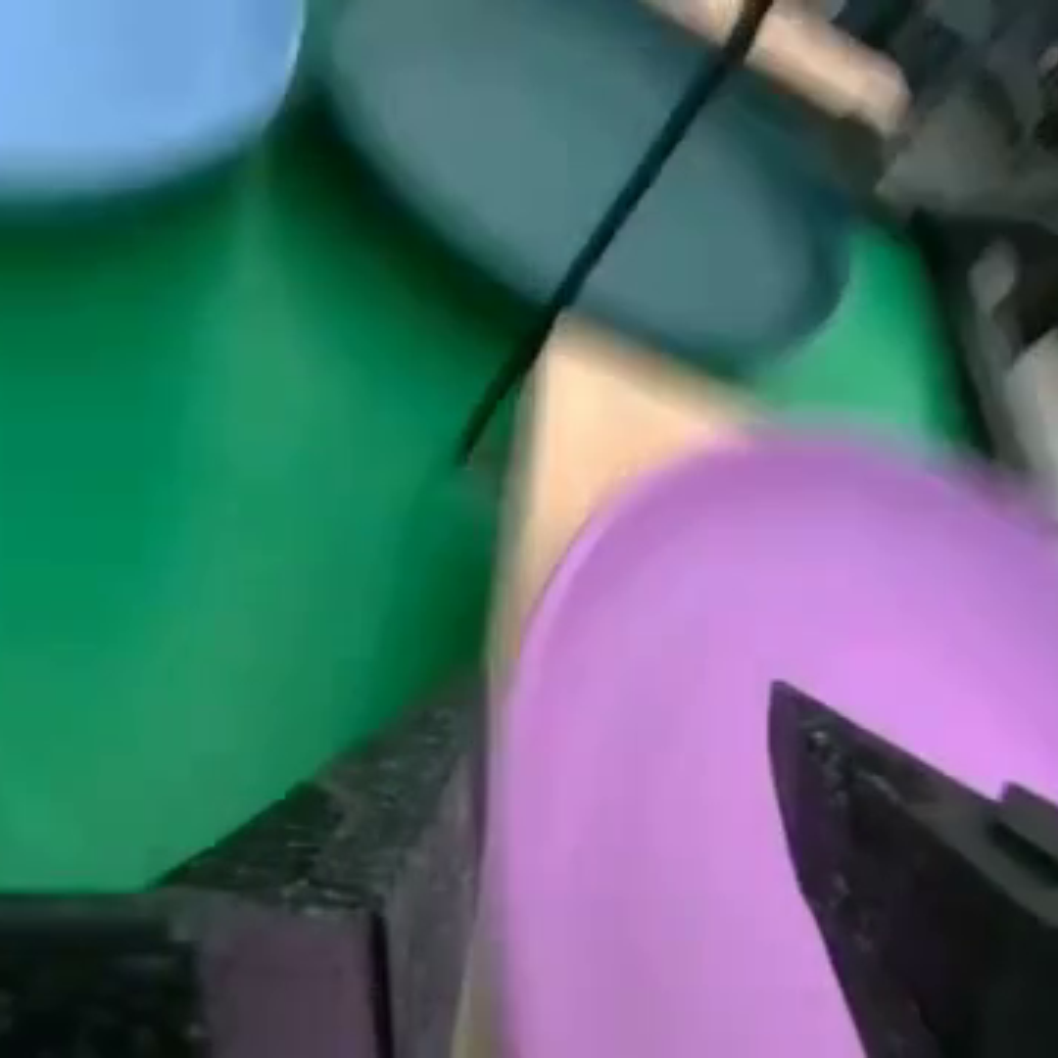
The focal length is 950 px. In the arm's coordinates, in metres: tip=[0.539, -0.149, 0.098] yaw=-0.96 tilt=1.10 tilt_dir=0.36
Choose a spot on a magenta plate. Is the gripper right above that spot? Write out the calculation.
Magenta plate: at (803, 562)
Where the gripper would land: (374, 904)
Offset right in the picture ≈ 0.068 m
Offset up in the picture ≈ 0.064 m
Picture right, in the arm's axes = (cos(yaw), sin(yaw)) = (cos(-0.96), sin(-0.96)) = (0.574, -0.819)
Picture up, in the arm's axes = (-sin(yaw), cos(yaw)) = (0.819, 0.574)
Move = offset right * picture right + offset up * picture up = 0.068 * (0.574, -0.819) + 0.064 * (0.819, 0.574) = (0.091, -0.019) m
Goal = tip + move = (0.539, -0.149) + (0.091, -0.019) = (0.630, -0.168) m
Distance to move = sqrt(0.091^2 + (-0.019)^2) = 0.093 m
Lined up (within 0.02 m)? 0.093 >= 0.02, so no
